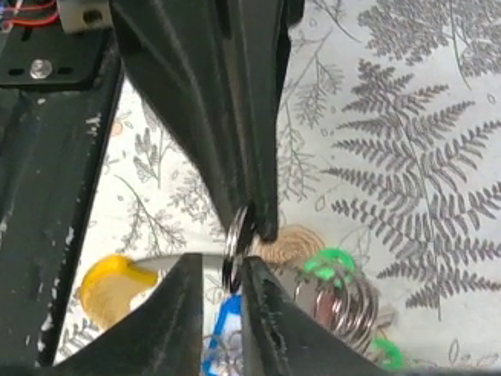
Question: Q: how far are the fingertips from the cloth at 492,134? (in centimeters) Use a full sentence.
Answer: The gap between the jaw tips and the cloth at 492,134 is about 23.2 centimeters.

